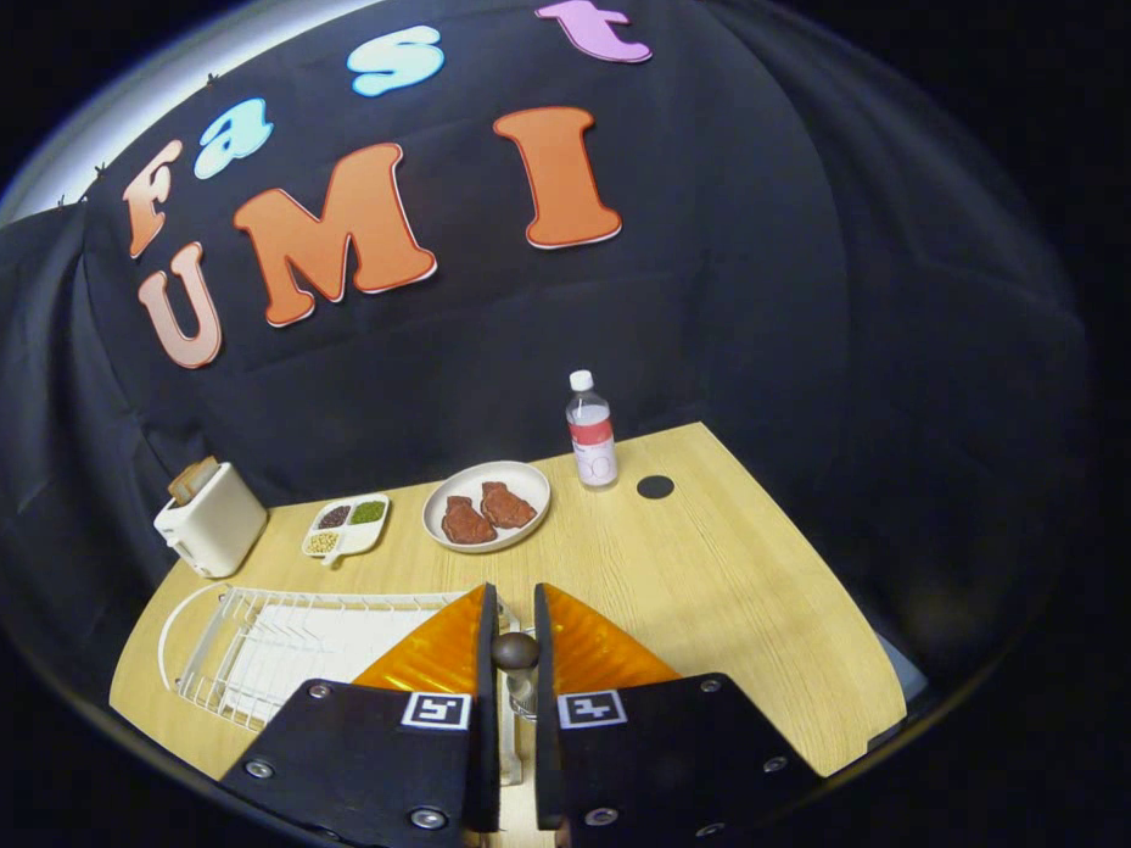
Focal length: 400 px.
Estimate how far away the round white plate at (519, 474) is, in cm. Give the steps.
Actual size ≈ 19.2 cm
Edges: (425, 528), (550, 486)
Size in the image = √((550 - 425)² + (528 - 486)²) = 132 px
Distance = focal length · actual size / size in the image = 400 · 19.2 / 132 = 58.2 cm
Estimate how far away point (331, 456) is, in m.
0.78
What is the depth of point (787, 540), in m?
0.35
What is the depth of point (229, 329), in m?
0.64
